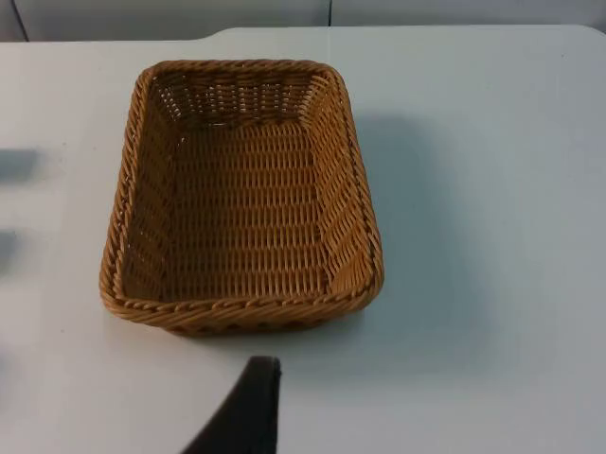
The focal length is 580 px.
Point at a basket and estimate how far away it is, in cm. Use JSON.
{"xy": [242, 309], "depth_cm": 39.8}
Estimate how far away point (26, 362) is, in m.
0.434
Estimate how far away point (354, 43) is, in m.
0.732
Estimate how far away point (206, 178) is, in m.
0.559
